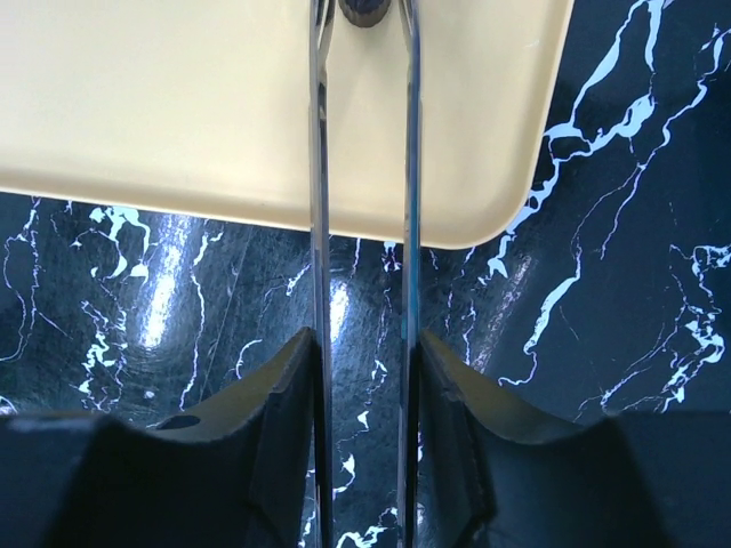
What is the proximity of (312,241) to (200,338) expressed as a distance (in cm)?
8.5

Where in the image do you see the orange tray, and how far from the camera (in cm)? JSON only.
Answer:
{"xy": [171, 115], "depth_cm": 20.6}

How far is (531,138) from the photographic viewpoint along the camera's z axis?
0.203m

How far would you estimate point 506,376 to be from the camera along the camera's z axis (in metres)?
0.251

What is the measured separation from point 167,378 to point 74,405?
6.0 centimetres

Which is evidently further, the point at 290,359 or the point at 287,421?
the point at 290,359

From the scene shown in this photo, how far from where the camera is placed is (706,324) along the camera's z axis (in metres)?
0.242

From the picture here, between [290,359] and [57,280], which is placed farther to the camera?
[57,280]

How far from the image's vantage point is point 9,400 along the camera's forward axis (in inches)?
10.03

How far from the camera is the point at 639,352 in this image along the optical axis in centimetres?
24.7

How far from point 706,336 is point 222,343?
267 mm

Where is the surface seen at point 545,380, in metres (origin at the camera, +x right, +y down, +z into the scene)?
(0.099, 0.058, 0.252)

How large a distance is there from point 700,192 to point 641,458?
9.63 inches

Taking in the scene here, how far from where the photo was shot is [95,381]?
25.1 cm

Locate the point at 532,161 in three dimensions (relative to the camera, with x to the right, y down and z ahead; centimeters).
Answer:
(7.4, -5.3, 20.2)

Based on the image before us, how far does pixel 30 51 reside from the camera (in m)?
0.197

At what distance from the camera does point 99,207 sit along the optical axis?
22.2 cm

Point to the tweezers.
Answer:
(322,228)
